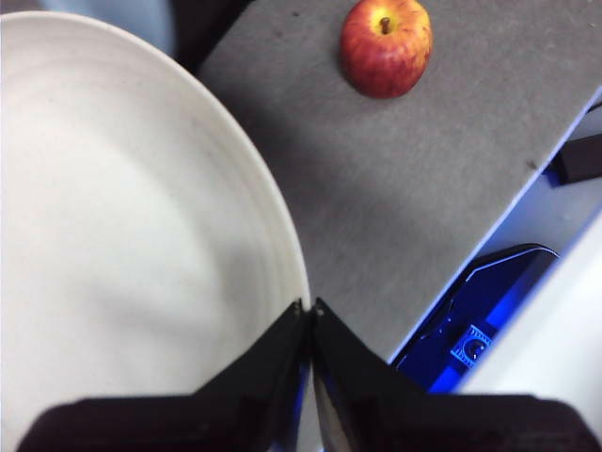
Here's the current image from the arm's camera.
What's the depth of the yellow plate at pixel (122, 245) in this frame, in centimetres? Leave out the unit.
17.0
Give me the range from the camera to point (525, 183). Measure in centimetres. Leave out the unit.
33.1
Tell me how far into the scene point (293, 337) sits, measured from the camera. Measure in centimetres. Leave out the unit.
10.3
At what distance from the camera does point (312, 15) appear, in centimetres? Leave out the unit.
40.4
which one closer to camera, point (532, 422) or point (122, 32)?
point (532, 422)
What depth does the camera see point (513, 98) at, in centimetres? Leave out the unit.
34.4
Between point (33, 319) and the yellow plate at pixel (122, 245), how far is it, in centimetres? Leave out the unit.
5.0
